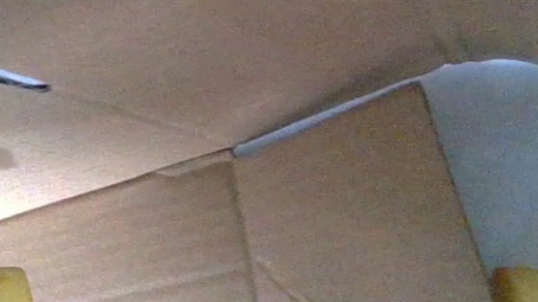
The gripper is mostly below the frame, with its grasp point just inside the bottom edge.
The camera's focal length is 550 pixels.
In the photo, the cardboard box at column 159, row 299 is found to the left of the gripper.
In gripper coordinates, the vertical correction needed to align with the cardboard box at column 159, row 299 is 27 mm down.
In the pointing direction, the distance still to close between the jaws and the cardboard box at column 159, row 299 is 25 mm.
